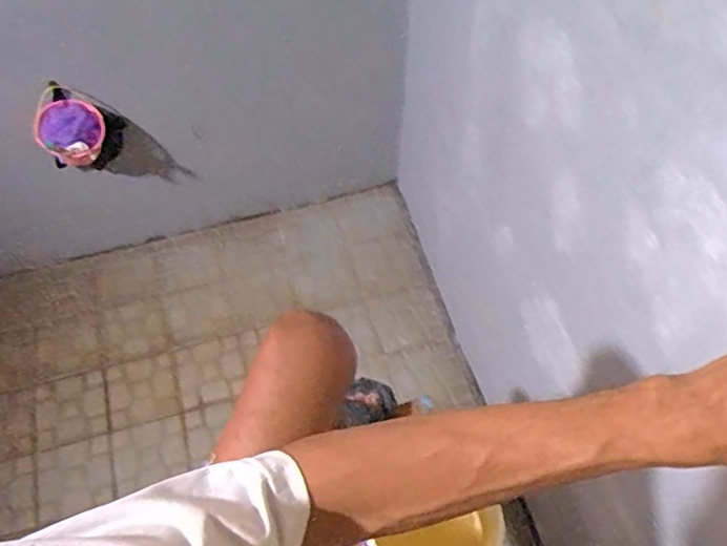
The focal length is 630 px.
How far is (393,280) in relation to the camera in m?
1.982

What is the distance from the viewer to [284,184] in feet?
6.734

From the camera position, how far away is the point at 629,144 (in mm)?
848

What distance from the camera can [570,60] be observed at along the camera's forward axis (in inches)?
37.18

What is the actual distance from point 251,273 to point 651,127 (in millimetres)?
1468

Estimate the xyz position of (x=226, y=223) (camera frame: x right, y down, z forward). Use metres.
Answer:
(-0.460, -0.168, 2.128)

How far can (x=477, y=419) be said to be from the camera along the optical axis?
1.222ft

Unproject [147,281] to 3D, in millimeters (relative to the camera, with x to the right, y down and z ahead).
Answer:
(-692, 29, 2031)

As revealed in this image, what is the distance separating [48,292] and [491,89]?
1479 mm

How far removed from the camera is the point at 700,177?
0.730 m

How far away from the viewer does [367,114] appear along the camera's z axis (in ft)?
6.095

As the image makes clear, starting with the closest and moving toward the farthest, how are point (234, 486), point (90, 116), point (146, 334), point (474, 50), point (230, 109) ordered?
point (234, 486) < point (474, 50) < point (90, 116) < point (230, 109) < point (146, 334)

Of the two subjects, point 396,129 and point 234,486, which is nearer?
point 234,486

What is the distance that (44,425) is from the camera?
1.899m

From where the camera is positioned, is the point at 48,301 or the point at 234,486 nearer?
the point at 234,486

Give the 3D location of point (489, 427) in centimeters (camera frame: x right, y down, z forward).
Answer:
(7.3, 9.0, 36.8)

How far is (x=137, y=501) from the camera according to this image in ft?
1.104

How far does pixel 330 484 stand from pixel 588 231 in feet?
2.360

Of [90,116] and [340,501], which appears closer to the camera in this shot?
[340,501]

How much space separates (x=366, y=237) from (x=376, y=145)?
29.6 cm

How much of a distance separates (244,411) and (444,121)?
1.285 metres

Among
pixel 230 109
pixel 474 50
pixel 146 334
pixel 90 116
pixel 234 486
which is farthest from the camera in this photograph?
pixel 146 334

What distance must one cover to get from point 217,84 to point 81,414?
3.464ft
